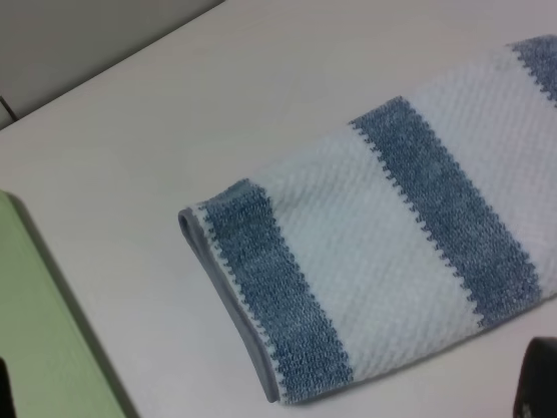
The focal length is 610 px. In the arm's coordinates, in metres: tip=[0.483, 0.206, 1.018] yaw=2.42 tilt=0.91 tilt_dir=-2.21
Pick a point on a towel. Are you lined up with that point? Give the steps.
Towel: at (398, 238)
Going straight down, the gripper lands: below the image
Offset right in the image ≈ 0.082 m
Offset up in the image ≈ 0.178 m
Image right, in the arm's axes = (cos(yaw), sin(yaw)) = (cos(2.42), sin(2.42)) = (-0.751, 0.661)
Image up, in the arm's axes = (-sin(yaw), cos(yaw)) = (-0.661, -0.751)
Move = offset right × image right + offset up × image up = 0.082 × (-0.751, 0.661) + 0.178 × (-0.661, -0.751) = (-0.179, -0.079) m
Target = tip + move = (0.483, 0.206) + (-0.179, -0.079) = (0.304, 0.127) m
Distance to move = √((-0.179)² + (-0.079)²) = 0.196 m
Lined up (within 0.02 m)? 0.196 ≥ 0.02, so no
